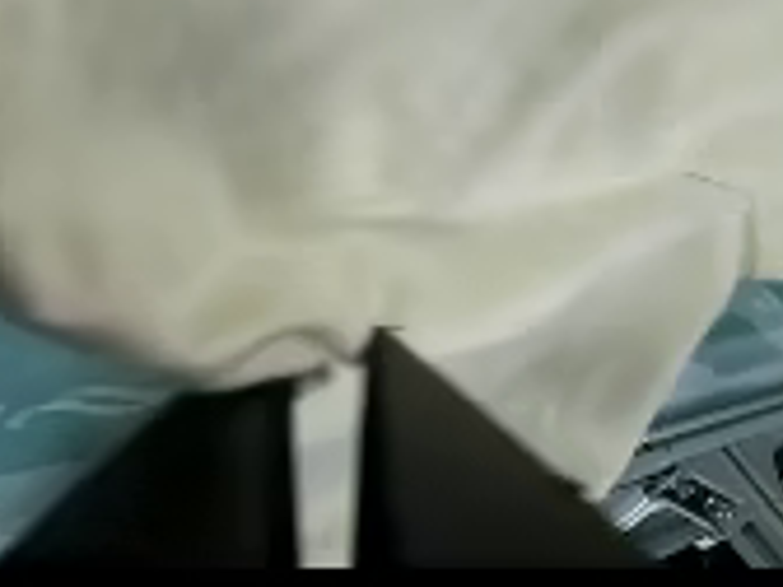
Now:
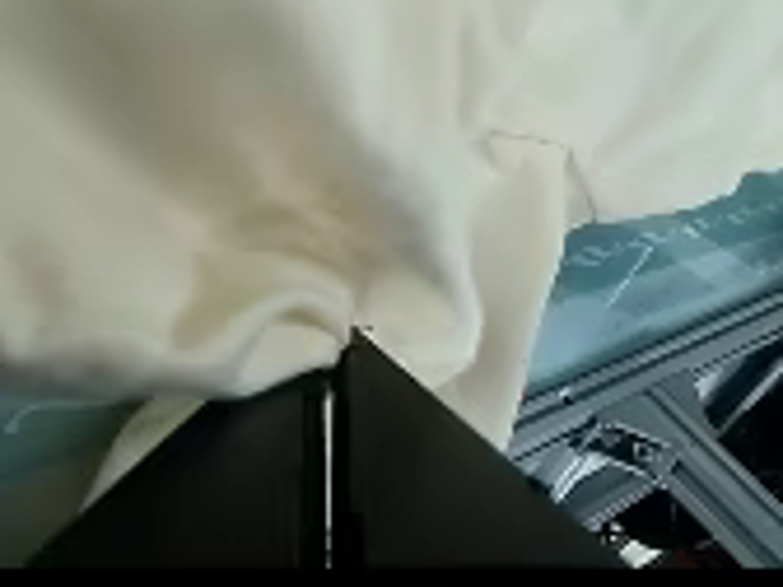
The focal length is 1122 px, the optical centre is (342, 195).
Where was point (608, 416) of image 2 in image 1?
[686, 468]
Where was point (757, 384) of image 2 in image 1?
out of view
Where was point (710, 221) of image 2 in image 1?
out of view
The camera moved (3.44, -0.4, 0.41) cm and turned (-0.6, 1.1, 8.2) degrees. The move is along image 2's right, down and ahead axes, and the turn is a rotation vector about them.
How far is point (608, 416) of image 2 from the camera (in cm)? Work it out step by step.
Same point in image 1: (686, 468)
Lens distortion: small
Without the rotation = (686, 468) rotated by (0.6, -1.1, -8.2) degrees = (696, 404)
Shift in x = 696 - 608 = 88 px
Pixels from centre = 696 - 342 = 354 px
Depth = (focal length × move right - pixels from centre × move ahead) / shift = (1122 × 3.44 - 354 × 0.41) / 88 = (3859.68 - 145.14) / 88 = 3714.54 / 88 = 42.2 cm
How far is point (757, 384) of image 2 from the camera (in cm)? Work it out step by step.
Same point in image 1: out of view, so can't triangulate
Depth by eye ≈ 63.3 cm
